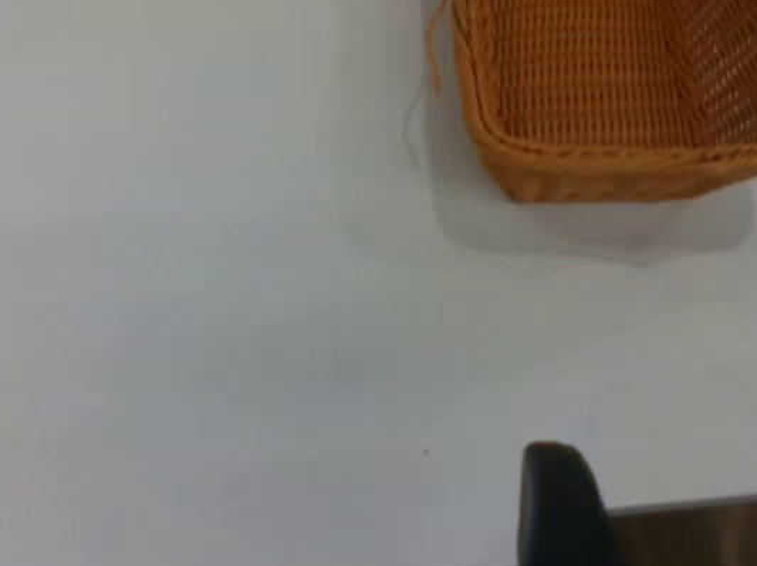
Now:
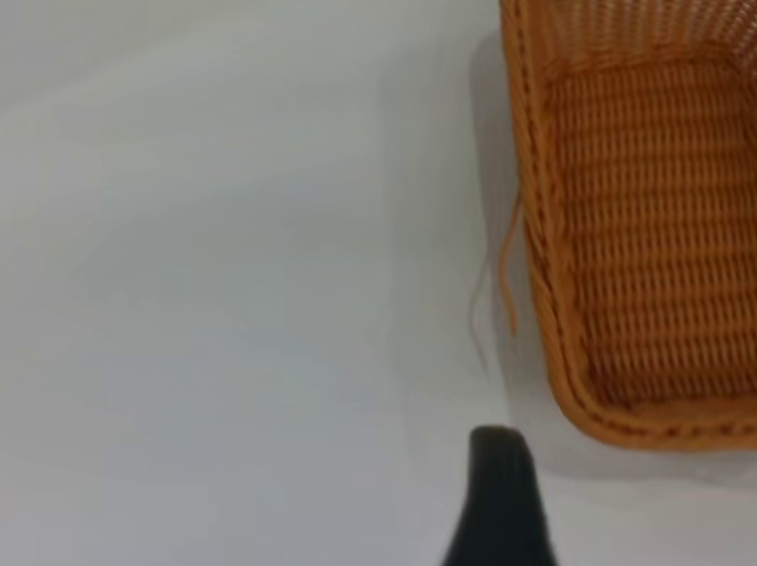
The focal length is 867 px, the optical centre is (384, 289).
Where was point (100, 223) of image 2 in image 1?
[68, 24]
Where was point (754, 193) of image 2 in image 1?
[661, 37]
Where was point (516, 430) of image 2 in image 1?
[437, 209]
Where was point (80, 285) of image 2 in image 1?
[45, 71]
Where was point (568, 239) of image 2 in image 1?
[495, 64]
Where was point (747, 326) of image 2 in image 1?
[648, 136]
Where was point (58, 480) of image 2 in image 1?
[10, 224]
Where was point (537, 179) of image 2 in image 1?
out of view
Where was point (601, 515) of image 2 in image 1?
[508, 279]
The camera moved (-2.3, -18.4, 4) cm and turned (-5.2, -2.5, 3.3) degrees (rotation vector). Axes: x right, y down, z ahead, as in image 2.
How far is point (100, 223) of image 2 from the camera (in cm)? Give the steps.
Match in image 1: (68, 24)
Lens distortion: small
Corrected for the turn = (68, 24) rotated by (5.2, 2.5, -3.3) degrees = (84, -42)
Disparity in y = -42 - 223 = -265 px
Pixels from centre = -42 - 289 = -331 px
Depth = (focal length * move down - pixels from centre * move ahead) / disparity = (867 * (-18.4) - (-331) * 4) / (-265) = (-15952.8 - (-1324)) / (-265) = -14628.8 / (-265) = 55.2 cm
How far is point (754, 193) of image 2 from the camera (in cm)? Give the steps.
Match in image 1: (661, 37)
Lens distortion: small
Corrected for the turn = (661, 37) rotated by (5.2, 2.5, -3.3) degrees = (695, -73)
Disparity in y = -73 - 193 = -266 px
Pixels from centre = -73 - 289 = -362 px
Depth = (focal length * move down - pixels from centre * move ahead) / disparity = (867 * (-18.4) - (-362) * 4) / (-266) = (-15952.8 - (-1448)) / (-266) = -14504.8 / (-266) = 54.5 cm
